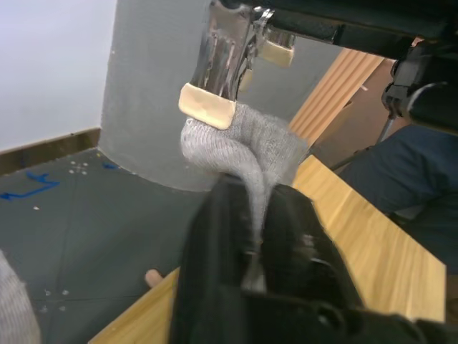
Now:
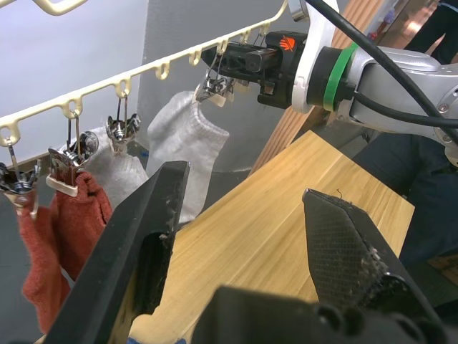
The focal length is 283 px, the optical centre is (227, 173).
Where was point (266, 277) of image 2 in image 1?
out of view
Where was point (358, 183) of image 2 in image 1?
[375, 232]
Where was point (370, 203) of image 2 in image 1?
[393, 262]
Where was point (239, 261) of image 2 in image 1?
out of view
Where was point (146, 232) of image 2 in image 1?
on the gripper
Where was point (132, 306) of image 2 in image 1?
on the gripper
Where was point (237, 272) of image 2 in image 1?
out of view
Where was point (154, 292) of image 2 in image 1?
on the gripper
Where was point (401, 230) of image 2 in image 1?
[437, 305]
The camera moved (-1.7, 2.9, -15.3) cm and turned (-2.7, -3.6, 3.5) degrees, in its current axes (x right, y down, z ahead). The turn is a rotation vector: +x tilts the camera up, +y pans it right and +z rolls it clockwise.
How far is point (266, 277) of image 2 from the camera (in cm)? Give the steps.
Same point in image 1: out of view, so can't triangulate
Estimated depth ~ 35.6 cm
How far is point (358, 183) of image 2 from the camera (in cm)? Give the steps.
Same point in image 1: (375, 232)
Lens distortion: small
Without the rotation = (375, 232) rotated by (2.7, 3.6, -3.5) degrees = (400, 210)
Parallax in x = 400 - 358 = 42 px
Pixels from centre = 400 - 227 = 173 px
Depth = (focal length * move right - pixels from centre * move ahead) / parallax = (283 * (-1.7) - 173 * (-15.3)) / 42 = (-481.1 - (-2646.9)) / 42 = 2165.8 / 42 = 51.6 cm
